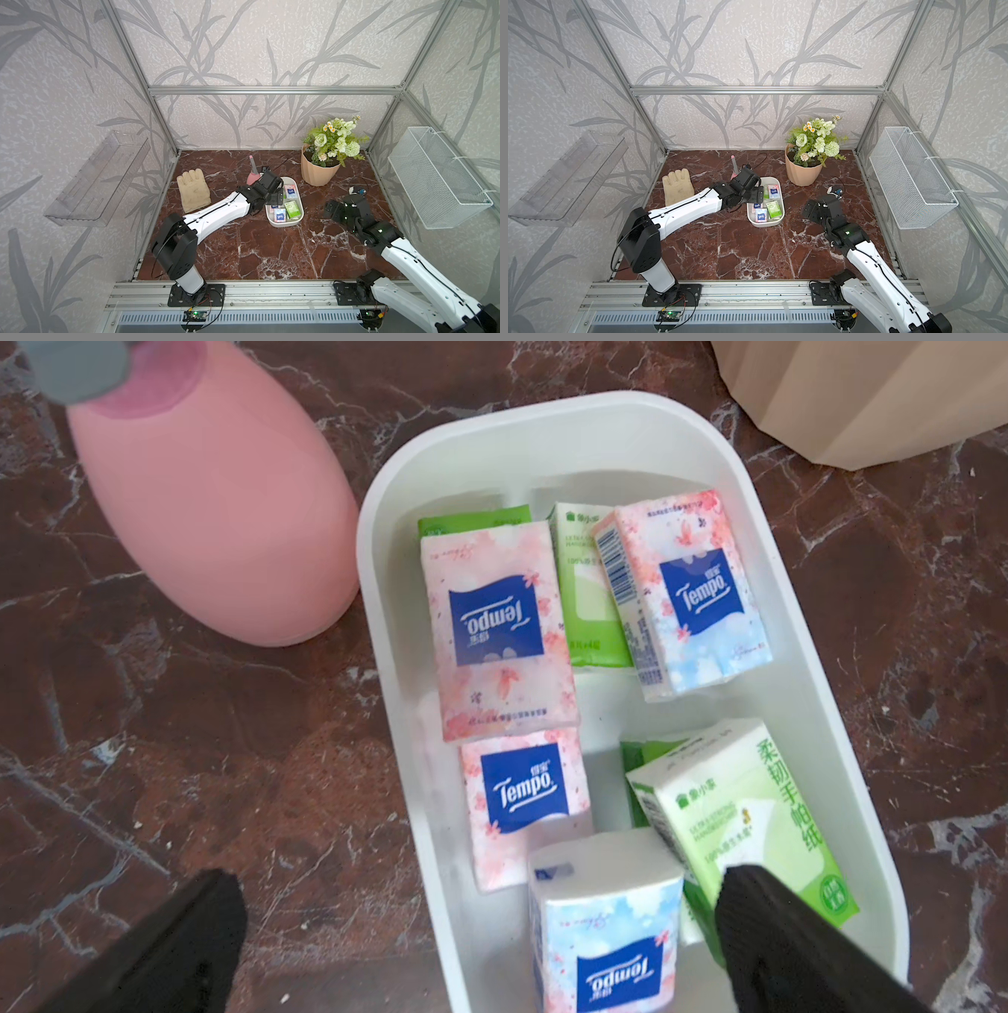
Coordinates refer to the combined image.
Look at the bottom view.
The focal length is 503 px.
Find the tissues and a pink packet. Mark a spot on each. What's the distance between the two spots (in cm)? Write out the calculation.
Tissues: at (498, 629), depth ≈ 19.0 cm
Pink packet: at (606, 938), depth ≈ 17.7 cm
Offset across the image ≈ 10.8 cm
Depth offset = 19.0 − 17.7 = 1.3 cm
Straight-line distance = √(offset across the image² + depth offset²) = √(10.8² + 1.3²) = 10.9 cm
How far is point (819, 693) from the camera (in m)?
0.195
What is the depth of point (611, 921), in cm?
17.5
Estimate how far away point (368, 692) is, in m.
0.237
